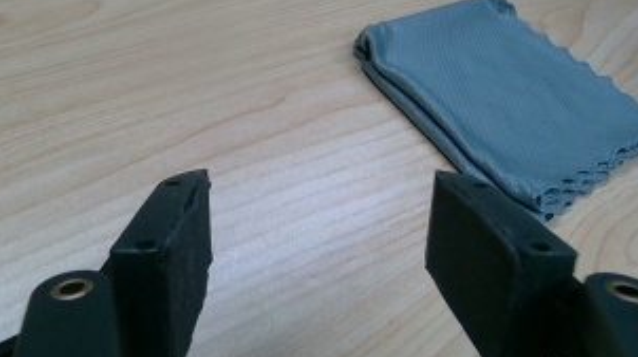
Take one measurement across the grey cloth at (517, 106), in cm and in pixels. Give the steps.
Real size ≈ 12.2 cm
Edge pixels: (391, 22), (612, 170)
Size in pixels = sqrt((612 - 391)^2 + (170 - 22)^2) = 266 px
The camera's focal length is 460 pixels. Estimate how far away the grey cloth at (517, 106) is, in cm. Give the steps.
Distance from the camera = focal length * real size / size in pixels = 460 * 12.2 / 266 = 21.1 cm
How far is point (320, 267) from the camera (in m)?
0.15
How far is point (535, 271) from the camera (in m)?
0.07
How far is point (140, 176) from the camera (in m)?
0.17
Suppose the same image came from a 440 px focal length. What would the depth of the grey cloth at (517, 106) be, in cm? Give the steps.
Distance from the camera = focal length * real size / size in pixels = 440 * 12.2 / 266 = 20.2 cm
